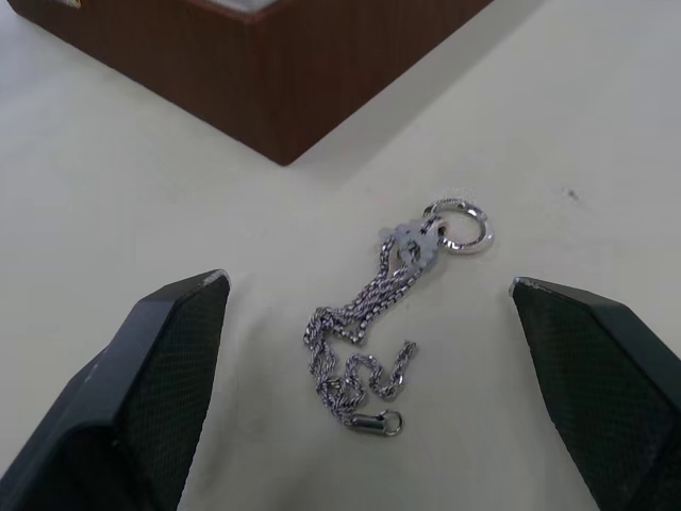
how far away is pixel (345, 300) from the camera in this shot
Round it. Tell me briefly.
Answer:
Looks like 12 cm.
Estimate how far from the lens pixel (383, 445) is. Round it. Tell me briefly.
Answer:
That's 10 cm.
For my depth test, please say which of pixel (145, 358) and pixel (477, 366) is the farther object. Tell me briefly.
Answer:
Pixel (477, 366) is deeper.
